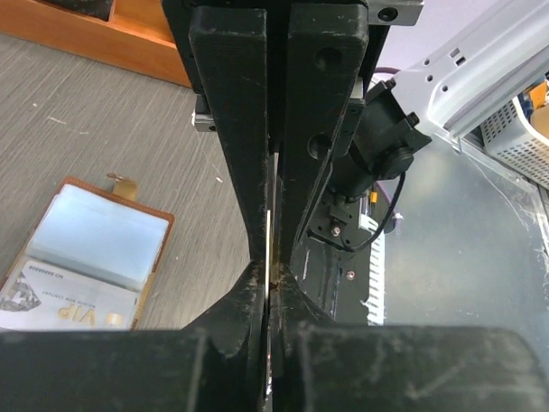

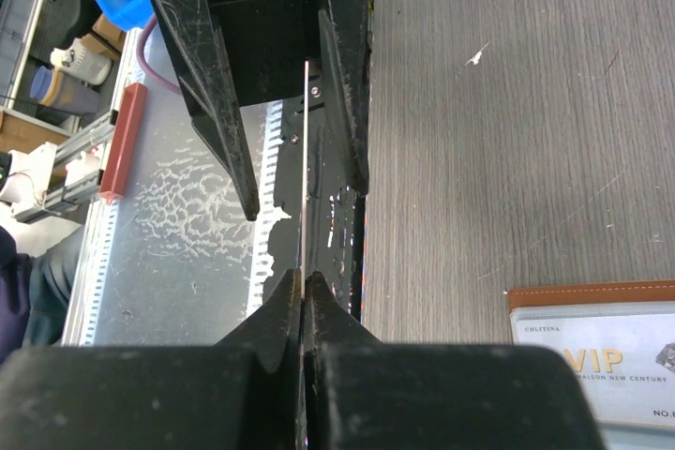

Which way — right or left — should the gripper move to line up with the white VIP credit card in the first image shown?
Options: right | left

left

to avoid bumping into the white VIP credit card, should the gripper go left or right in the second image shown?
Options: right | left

left

